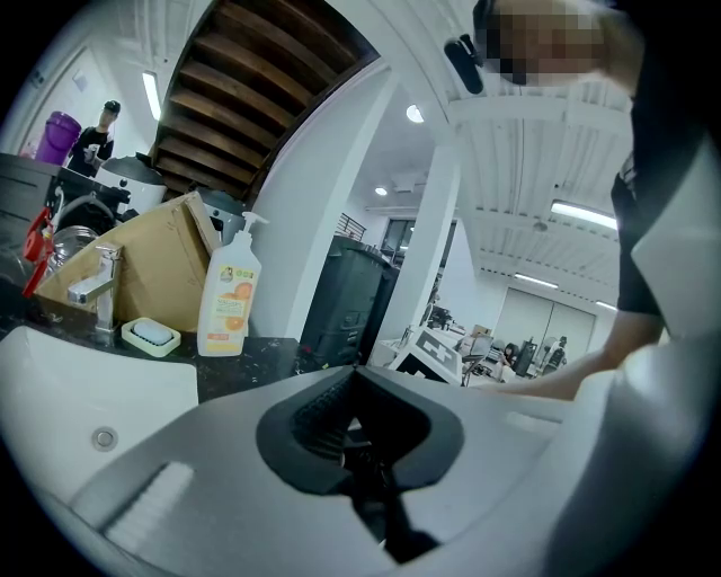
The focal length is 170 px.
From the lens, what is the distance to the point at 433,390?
73 mm

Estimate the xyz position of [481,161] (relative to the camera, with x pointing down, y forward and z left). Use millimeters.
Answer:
(-1505, 1509, -1473)

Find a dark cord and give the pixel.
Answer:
[389,514]

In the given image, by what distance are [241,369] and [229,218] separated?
124.6 centimetres

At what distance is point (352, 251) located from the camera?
101.0 cm

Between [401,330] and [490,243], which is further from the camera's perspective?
[490,243]

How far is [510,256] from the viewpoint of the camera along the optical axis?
3.350m

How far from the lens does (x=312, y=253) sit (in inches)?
29.96

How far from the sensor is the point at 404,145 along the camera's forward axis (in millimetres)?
2028

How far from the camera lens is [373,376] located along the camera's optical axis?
0.301 feet

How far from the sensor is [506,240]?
2870 mm

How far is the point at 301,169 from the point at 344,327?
4.042 ft

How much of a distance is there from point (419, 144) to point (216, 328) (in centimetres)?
287.5

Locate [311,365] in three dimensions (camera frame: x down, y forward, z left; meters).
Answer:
(0.208, 0.412, 0.125)

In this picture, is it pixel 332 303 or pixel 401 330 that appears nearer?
pixel 332 303

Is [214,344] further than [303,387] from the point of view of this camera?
Yes

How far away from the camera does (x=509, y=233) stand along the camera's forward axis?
258.7 cm

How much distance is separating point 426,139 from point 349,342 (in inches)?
103.85
